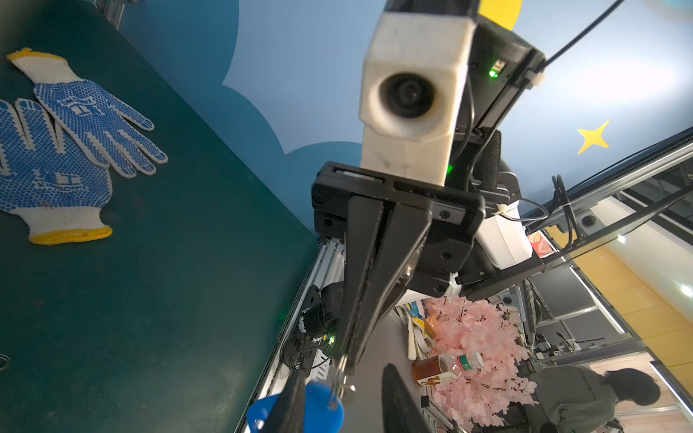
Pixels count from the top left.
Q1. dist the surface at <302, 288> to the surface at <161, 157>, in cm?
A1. As the crow flies, the surface at <302, 288> to the surface at <161, 157> is 38.4 centimetres.

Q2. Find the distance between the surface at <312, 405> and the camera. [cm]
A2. The distance between the lens and the surface at <312, 405> is 10.7 centimetres.

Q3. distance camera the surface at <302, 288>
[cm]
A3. Seen from the camera, the surface at <302, 288> lies at a depth of 59.5 centimetres.

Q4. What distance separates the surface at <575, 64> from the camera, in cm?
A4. The distance from the camera to the surface at <575, 64> is 47.2 centimetres.

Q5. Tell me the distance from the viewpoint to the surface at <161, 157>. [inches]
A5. The surface at <161, 157> has a depth from the camera of 18.4 inches.

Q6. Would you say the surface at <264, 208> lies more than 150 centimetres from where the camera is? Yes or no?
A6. No.

